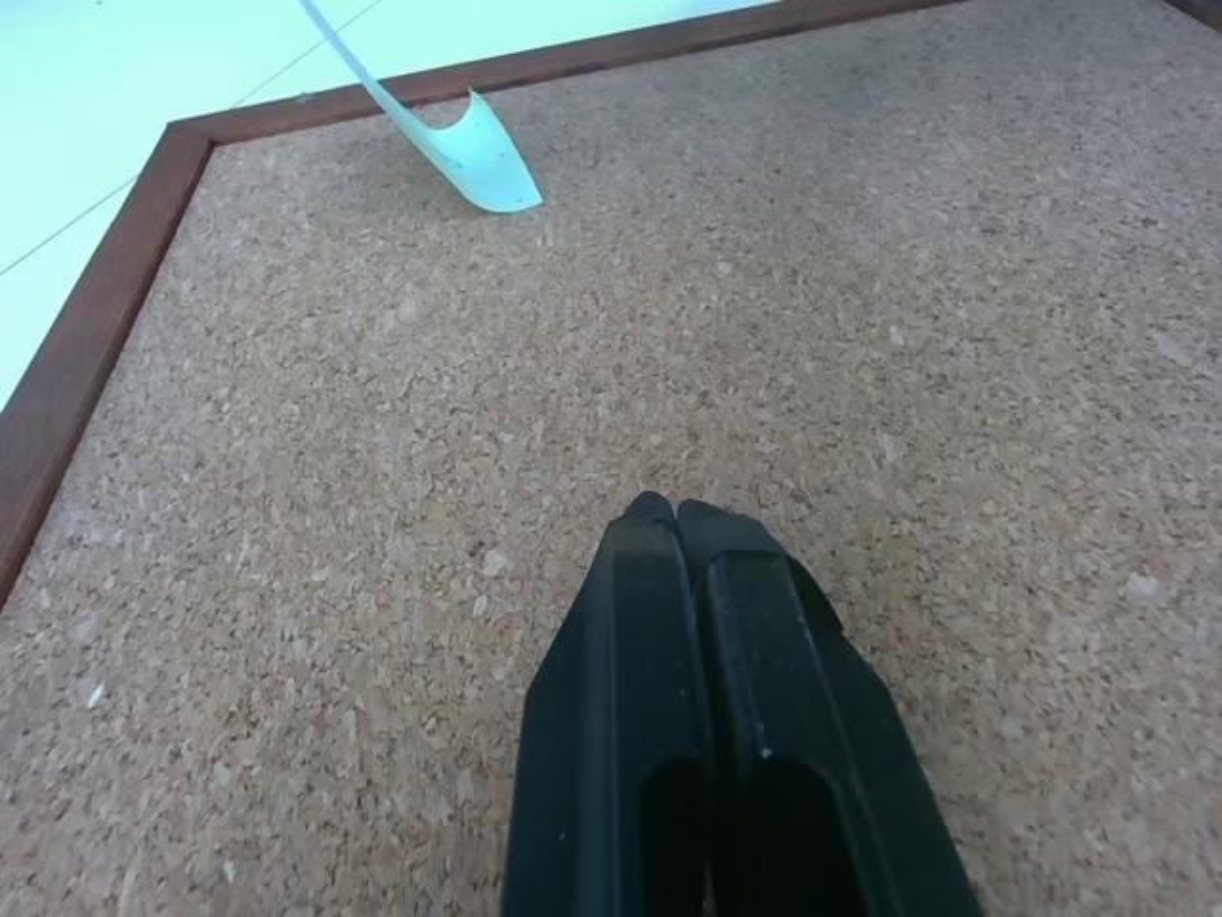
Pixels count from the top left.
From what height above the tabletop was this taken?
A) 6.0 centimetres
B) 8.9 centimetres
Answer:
B) 8.9 centimetres
